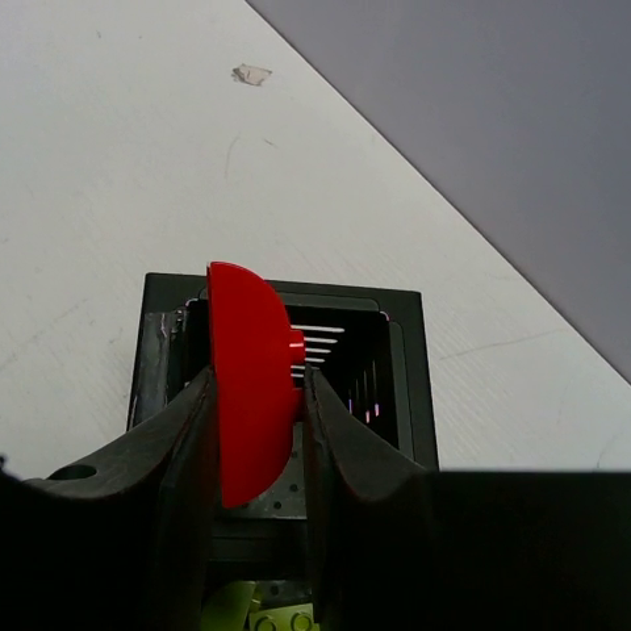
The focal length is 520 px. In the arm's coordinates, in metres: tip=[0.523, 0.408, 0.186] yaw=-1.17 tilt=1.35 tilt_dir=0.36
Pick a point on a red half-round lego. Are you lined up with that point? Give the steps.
Red half-round lego: pixel (249, 355)
Where the gripper would land if lowered straight down: (263, 380)
Gap right in the picture: about -0.005 m
Gap up in the picture: about 0.001 m
Picture right, in the arm's axes = (cos(yaw), sin(yaw)) = (cos(-1.17), sin(-1.17)) = (0.390, -0.921)
Picture up, in the arm's axes = (-sin(yaw), cos(yaw)) = (0.921, 0.390)
Move = gap right * picture right + gap up * picture up = -0.005 * (0.390, -0.921) + 0.001 * (0.921, 0.390) = (-0.001, 0.005) m
Goal = tip + move = (0.523, 0.408) + (-0.001, 0.005) = (0.522, 0.413) m
Distance to move = sqrt((-0.001)^2 + 0.005^2) = 0.005 m
Lined up (within 0.02 m)? 0.005 < 0.02, so yes
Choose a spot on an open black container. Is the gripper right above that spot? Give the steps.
Open black container: pixel (405, 355)
Where the gripper would land if lowered straight down: (263, 380)
Gap right in the picture: about 0.056 m
Gap up in the picture: about 0.023 m
Picture right, in the arm's axes = (cos(yaw), sin(yaw)) = (cos(-1.17), sin(-1.17)) = (0.390, -0.921)
Picture up, in the arm's axes = (-sin(yaw), cos(yaw)) = (0.921, 0.390)
Move = gap right * picture right + gap up * picture up = 0.056 * (0.390, -0.921) + 0.023 * (0.921, 0.390) = (0.043, -0.043) m
Goal = tip + move = (0.523, 0.408) + (0.043, -0.043) = (0.566, 0.365) m
Distance to move = sqrt(0.043^2 + (-0.043)^2) = 0.061 m
Lined up (within 0.02 m)? 0.061 >= 0.02, so no
